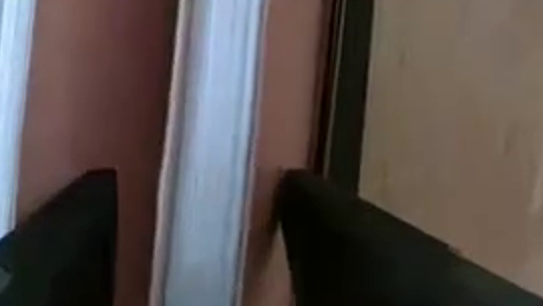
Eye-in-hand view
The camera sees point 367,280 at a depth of 8.1 centimeters.
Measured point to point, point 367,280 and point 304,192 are 2.2 centimeters apart.
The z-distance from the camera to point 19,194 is 8.1 centimeters.
